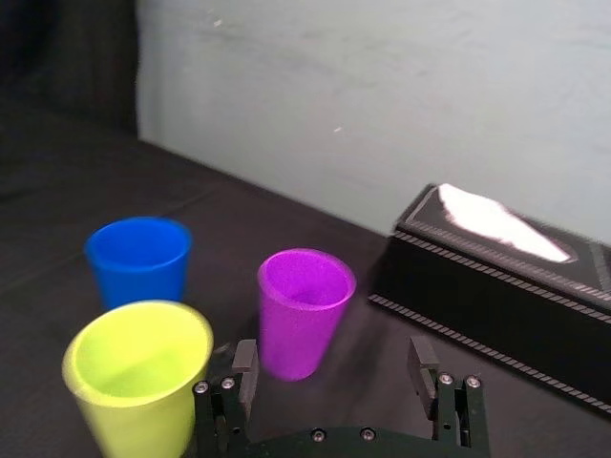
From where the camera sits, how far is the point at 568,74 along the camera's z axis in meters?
0.54

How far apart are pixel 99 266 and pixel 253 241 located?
0.21m

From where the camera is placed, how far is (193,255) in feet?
1.27

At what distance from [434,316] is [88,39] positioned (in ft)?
2.89

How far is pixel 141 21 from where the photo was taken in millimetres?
871

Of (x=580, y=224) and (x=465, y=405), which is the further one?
(x=580, y=224)

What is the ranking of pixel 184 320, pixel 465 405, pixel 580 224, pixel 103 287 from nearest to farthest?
1. pixel 465 405
2. pixel 184 320
3. pixel 103 287
4. pixel 580 224

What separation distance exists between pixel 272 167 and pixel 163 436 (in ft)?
2.34

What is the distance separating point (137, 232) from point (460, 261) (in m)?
0.26

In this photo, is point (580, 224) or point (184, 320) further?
point (580, 224)

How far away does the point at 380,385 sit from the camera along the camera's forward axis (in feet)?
0.95

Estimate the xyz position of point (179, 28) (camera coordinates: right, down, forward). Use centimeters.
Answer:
(-29.1, -46.2, 83.1)

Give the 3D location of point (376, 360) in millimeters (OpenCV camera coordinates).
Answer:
(56, 104, 312)

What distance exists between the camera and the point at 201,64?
0.84 m

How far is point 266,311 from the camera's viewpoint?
9.98 inches

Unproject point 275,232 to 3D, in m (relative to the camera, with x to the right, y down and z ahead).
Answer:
(-0.041, -0.003, 0.456)

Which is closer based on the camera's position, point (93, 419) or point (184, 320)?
point (93, 419)

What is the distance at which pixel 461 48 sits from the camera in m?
0.59

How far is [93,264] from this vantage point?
24.0 cm

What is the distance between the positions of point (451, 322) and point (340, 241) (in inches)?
6.74

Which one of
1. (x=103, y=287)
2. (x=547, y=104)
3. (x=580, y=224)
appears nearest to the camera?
(x=103, y=287)

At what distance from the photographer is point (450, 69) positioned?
0.61 m

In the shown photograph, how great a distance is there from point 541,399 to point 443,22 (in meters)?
0.55
